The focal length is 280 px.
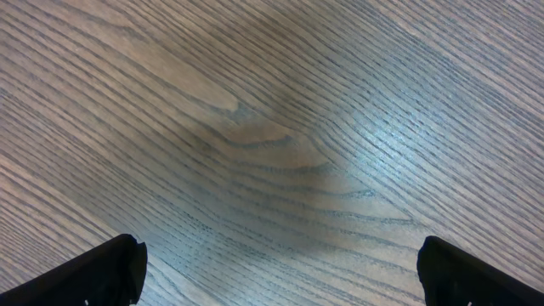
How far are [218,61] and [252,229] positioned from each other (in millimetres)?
110

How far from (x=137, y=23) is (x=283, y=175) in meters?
0.13

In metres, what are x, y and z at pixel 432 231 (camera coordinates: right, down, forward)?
(0.103, 0.050, 0.177)

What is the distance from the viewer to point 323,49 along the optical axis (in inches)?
6.61

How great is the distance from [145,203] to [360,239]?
14.6 centimetres

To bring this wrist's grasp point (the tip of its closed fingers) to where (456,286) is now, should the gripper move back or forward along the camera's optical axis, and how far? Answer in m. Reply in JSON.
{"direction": "back", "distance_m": 0.023}

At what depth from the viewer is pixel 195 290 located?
0.19 meters

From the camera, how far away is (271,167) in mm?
178

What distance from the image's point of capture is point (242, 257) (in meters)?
0.19

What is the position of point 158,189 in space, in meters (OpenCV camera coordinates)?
(-0.077, 0.024, 0.185)

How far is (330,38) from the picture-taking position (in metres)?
0.17

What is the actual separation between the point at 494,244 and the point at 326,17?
0.584 ft

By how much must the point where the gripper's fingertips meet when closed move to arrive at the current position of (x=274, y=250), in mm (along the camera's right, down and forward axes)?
(2, 31, 90)

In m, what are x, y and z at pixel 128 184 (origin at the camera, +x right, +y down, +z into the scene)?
(-0.098, 0.020, 0.186)

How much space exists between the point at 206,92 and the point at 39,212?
148 millimetres

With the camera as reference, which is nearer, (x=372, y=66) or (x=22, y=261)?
(x=372, y=66)

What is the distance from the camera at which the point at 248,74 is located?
6.79 inches

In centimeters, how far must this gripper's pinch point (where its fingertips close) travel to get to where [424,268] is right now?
5.1

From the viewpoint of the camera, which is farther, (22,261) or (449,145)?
(22,261)

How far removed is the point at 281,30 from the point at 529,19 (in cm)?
14.3

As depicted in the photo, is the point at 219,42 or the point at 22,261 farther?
the point at 22,261

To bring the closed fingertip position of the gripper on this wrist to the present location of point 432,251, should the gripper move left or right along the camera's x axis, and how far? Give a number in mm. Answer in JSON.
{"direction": "right", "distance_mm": 50}

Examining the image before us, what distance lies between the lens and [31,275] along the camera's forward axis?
0.20 m

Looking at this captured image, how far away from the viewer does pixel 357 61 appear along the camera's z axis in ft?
0.55

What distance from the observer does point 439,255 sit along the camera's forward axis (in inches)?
3.17
